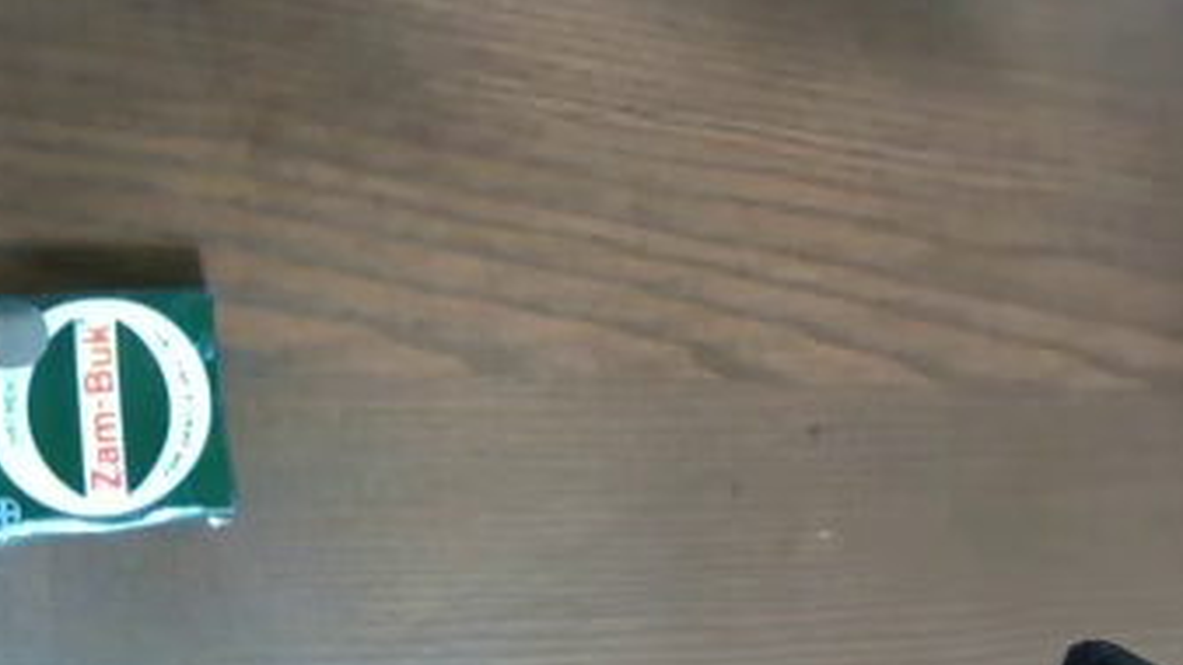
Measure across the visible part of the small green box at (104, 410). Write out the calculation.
Physical size ≈ 6.0 cm
Edge pixels: (99, 296), (111, 530)
Size in the image = sqrt((111 - 99)^2 + (530 - 296)^2) = 234 px
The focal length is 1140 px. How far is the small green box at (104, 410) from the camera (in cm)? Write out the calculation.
Depth = focal length * physical size / size in the image = 1140 * 6.0 / 234 = 29.2 cm
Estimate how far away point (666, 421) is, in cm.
37.7
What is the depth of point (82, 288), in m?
0.320
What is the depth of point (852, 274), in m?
0.412
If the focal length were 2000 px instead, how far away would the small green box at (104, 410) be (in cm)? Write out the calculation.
Depth = focal length * physical size / size in the image = 2000 * 6.0 / 234 = 51.3 cm
